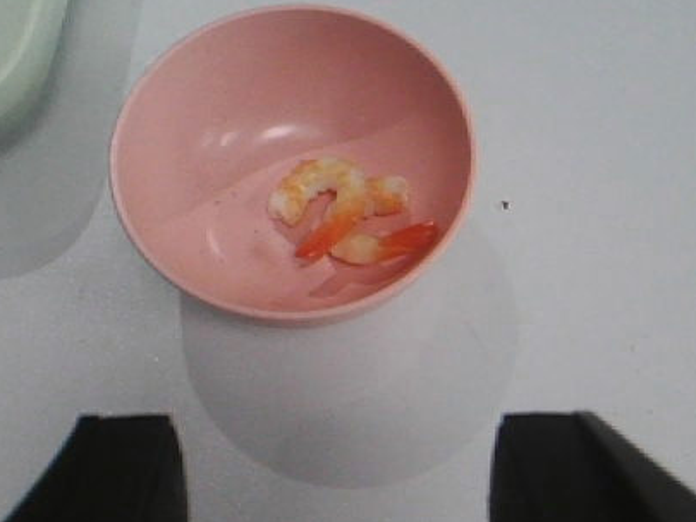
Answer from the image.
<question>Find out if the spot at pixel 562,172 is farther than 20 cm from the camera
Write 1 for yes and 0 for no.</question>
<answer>1</answer>
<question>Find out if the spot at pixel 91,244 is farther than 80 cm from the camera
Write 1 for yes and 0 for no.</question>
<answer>0</answer>
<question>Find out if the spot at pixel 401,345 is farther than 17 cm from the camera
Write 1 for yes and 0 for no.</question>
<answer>1</answer>
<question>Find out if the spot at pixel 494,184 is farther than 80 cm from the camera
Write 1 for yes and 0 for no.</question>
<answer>0</answer>
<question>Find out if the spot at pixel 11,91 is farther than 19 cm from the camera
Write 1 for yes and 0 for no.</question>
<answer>1</answer>
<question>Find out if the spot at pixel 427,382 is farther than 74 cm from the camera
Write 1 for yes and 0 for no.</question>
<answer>0</answer>
